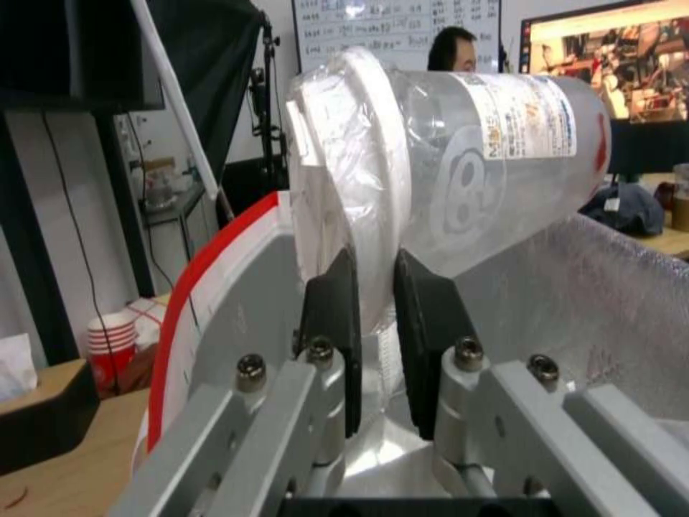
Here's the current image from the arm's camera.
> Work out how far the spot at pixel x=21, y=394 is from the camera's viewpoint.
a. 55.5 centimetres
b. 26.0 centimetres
a
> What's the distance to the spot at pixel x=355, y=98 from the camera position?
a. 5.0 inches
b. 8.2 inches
a
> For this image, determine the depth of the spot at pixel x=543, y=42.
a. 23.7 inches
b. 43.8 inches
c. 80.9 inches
b
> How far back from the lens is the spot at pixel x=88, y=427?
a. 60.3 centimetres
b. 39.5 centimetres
a
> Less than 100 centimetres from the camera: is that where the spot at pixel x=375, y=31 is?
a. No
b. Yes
a
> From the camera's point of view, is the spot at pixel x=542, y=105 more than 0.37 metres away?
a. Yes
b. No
b
